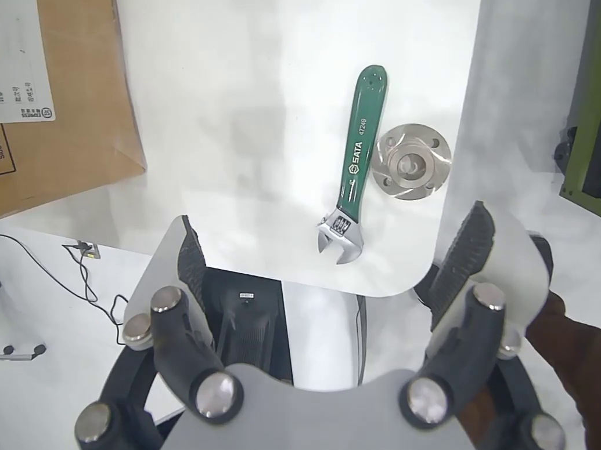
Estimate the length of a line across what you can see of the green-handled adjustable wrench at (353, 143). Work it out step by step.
Actual span ~ 13.6 cm
Edge pixels: (339, 243), (365, 68)
Apparent span = sqrt((365 - 339)**2 + (243 - 68)**2) = 177 px
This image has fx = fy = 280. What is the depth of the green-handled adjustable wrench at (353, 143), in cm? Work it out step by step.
Depth = focal length * actual span / apparent span = 280 * 13.6 / 177 = 21.5 cm
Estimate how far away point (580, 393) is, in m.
0.475
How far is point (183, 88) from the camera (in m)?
0.237
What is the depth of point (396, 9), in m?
0.181
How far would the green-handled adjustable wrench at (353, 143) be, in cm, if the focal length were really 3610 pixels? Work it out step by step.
Depth = focal length * actual span / apparent span = 3610 * 13.6 / 177 = 277.4 cm
